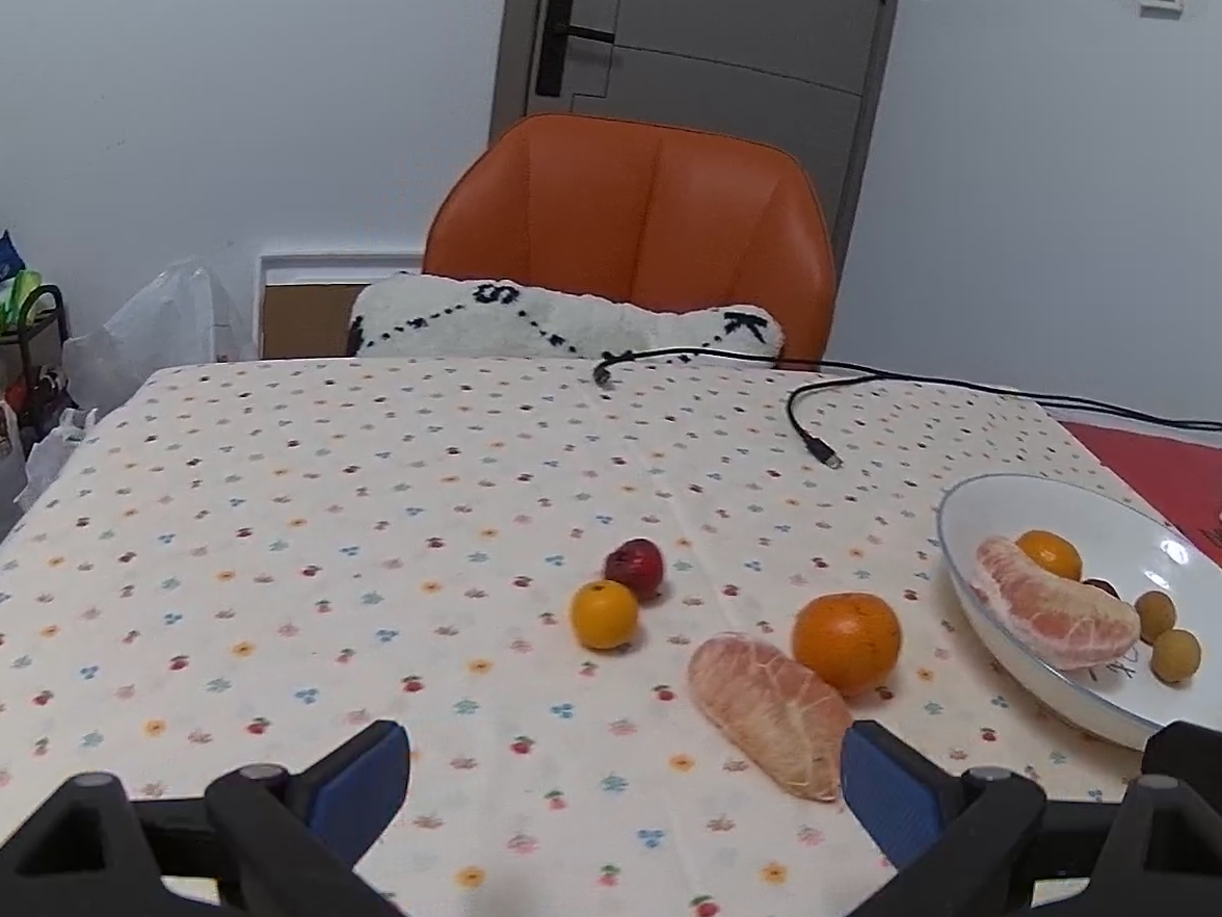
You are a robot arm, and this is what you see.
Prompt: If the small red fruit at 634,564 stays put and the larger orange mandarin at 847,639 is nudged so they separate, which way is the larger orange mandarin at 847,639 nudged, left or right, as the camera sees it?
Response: right

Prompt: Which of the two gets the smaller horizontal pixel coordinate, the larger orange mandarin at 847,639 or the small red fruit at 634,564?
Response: the small red fruit

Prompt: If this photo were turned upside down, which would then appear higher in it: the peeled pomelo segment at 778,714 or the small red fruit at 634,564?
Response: the peeled pomelo segment

